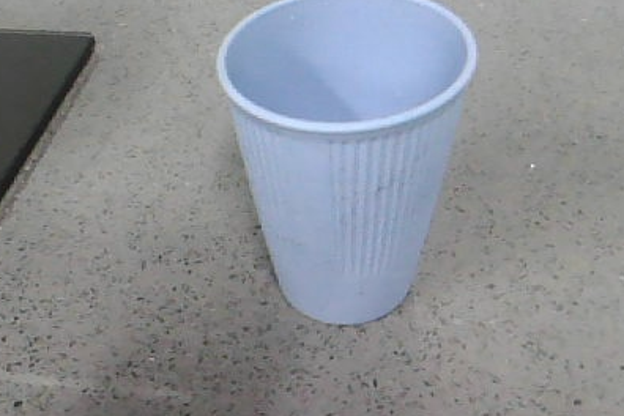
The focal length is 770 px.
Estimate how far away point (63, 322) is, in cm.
32.3
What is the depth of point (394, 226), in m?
0.262
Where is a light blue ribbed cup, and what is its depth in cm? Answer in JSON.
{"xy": [350, 155], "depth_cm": 22.9}
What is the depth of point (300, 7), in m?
0.279
